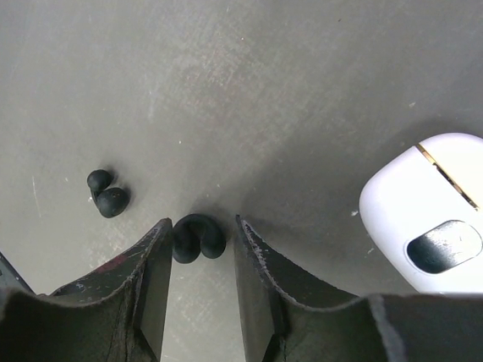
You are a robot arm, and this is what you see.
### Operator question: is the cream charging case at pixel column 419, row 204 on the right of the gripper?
yes

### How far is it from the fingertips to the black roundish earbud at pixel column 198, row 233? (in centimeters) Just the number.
0.9

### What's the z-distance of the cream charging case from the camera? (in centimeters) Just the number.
9.8

